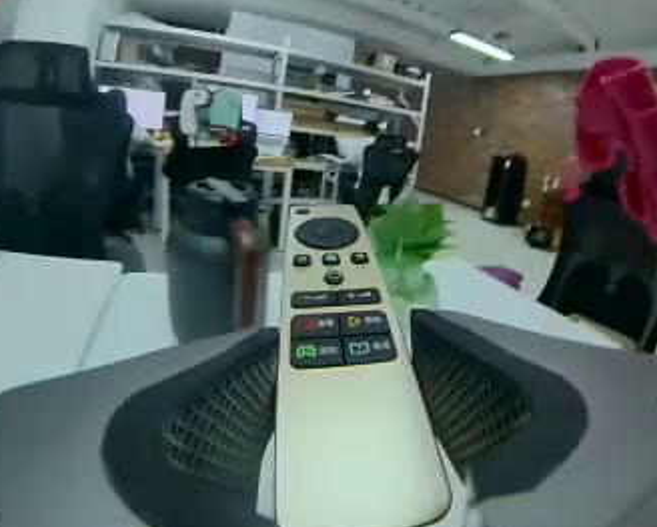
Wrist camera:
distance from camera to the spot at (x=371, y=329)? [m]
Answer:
0.121 metres
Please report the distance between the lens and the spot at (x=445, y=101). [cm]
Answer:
503.0 centimetres
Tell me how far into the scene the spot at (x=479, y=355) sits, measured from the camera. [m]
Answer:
0.082 metres
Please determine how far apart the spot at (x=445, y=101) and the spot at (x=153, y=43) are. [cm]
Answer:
513.3 centimetres
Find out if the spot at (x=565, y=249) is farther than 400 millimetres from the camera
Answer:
yes
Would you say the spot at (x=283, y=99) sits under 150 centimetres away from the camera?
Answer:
no
